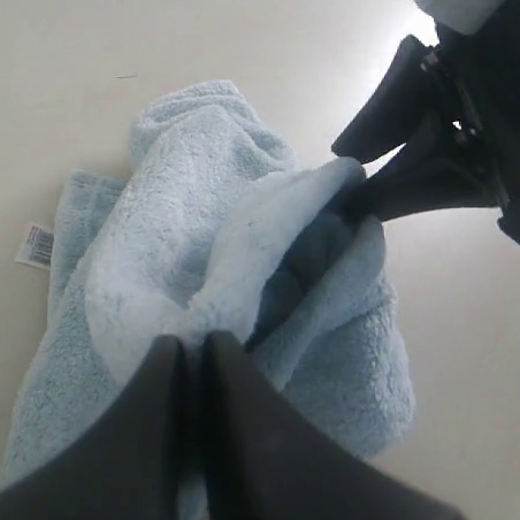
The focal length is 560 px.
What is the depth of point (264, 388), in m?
0.091
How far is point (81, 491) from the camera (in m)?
0.060
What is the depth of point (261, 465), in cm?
6.8
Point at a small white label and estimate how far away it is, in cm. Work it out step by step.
Pixel: (35, 252)
Edges: (23, 242), (51, 249)
Apparent size = √((51 - 23)² + (249 - 242)²) = 29 px
Physical size ≈ 1.6 cm
Depth = focal length · physical size / apparent size = 560 · 1.6 / 29 = 30.9 cm
